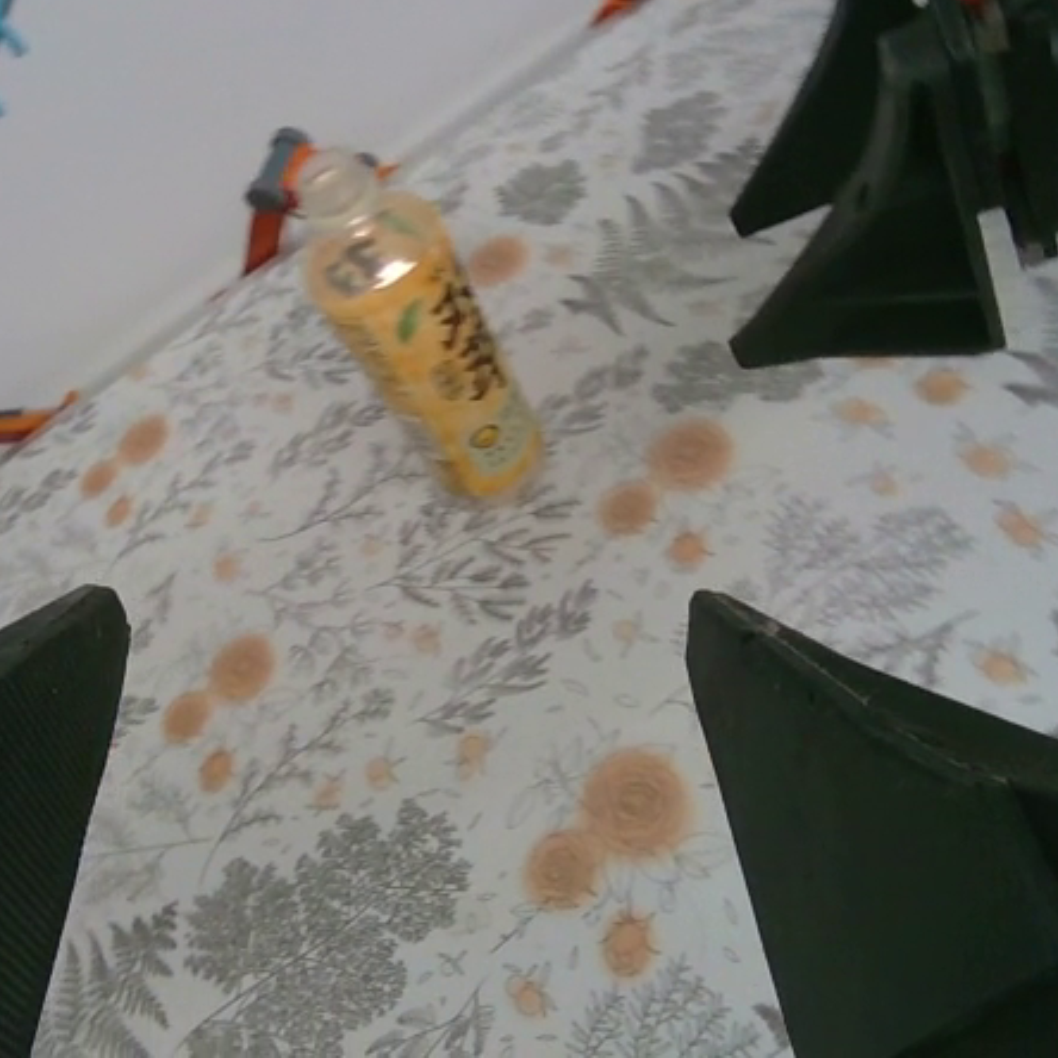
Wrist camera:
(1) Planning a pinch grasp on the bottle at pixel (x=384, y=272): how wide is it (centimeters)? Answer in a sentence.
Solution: The breadth of the bottle at pixel (x=384, y=272) is about 5.5cm.
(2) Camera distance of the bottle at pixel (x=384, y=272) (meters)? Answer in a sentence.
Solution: The estimated depth of the bottle at pixel (x=384, y=272) from the camera is 0.364m.
